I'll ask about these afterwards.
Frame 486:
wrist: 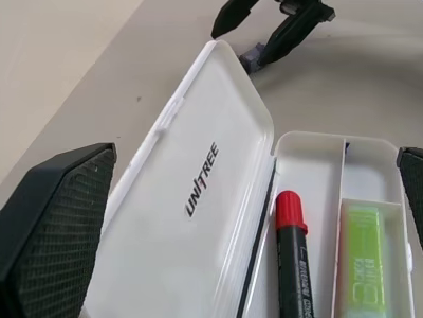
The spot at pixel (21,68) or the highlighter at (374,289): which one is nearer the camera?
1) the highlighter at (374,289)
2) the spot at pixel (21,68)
1)
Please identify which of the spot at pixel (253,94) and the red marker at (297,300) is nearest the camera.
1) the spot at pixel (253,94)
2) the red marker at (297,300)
2)
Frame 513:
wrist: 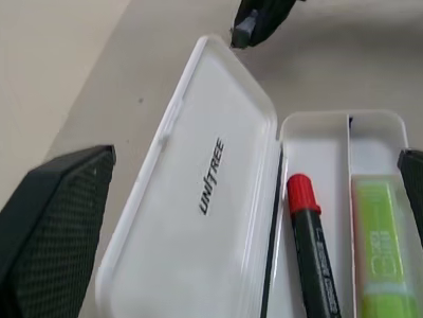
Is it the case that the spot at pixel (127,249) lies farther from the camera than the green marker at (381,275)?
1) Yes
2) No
2)
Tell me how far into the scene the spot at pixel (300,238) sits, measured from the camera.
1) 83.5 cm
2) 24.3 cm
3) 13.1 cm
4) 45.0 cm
2)
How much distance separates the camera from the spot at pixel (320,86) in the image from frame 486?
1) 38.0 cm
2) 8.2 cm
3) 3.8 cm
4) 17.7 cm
1)
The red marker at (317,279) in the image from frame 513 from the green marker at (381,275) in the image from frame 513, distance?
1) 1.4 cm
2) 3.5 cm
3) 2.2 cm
2)
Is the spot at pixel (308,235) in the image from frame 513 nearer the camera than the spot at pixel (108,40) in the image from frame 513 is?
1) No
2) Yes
2)
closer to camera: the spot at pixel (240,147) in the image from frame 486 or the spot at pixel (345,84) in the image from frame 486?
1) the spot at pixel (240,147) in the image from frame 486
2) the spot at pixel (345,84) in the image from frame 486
1)
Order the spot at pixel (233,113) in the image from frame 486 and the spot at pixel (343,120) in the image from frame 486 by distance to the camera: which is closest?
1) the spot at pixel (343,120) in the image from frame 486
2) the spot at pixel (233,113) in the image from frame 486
2)
